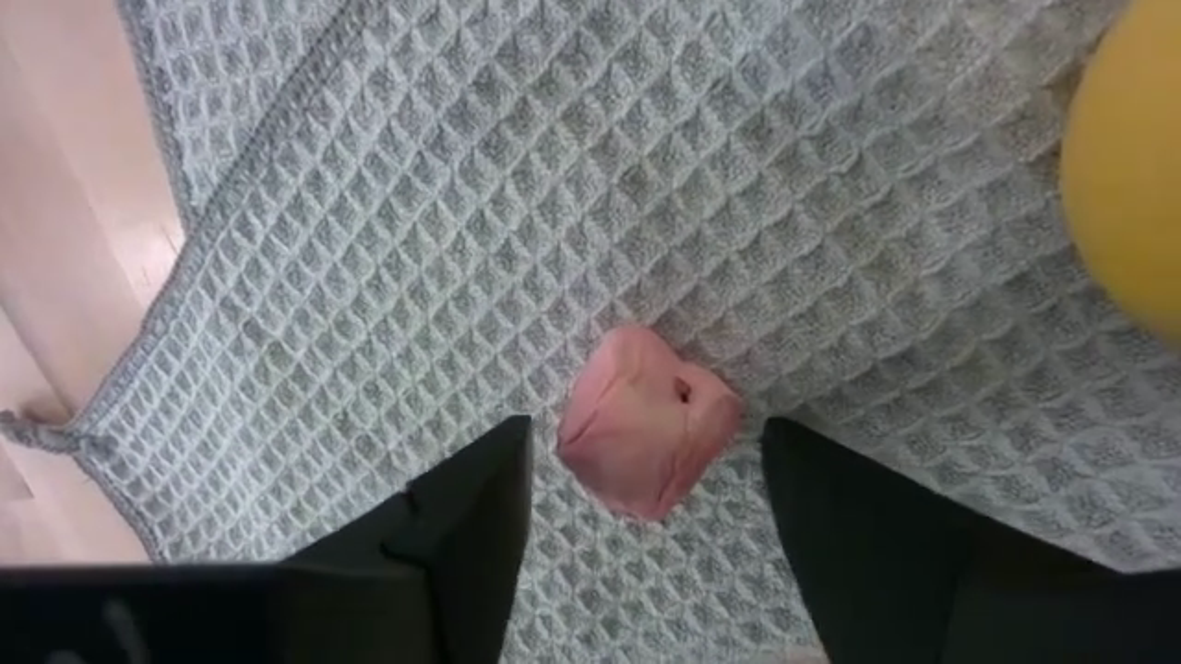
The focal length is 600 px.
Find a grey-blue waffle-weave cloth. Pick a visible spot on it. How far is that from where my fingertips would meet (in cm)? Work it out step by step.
Where the fingertips would meet: at (651, 442), depth ≈ 11.0 cm
Grey-blue waffle-weave cloth: at (552, 203), depth ≈ 10.4 cm
Ahead = object depth - fingertip depth = 10.4 - 11.0 = -0.6 cm
Right of the fingertips ≈ -1.8 cm
Down from the fingertips ≈ -4.2 cm
Distance = sqrt(ahead^2 + right^2 + down^2) = sqrt((-0.6)^2 + (-1.8)^2 + (-4.2)^2) = 4.6 cm
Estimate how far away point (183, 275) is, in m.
0.134
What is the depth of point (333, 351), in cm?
12.9
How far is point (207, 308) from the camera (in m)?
0.135
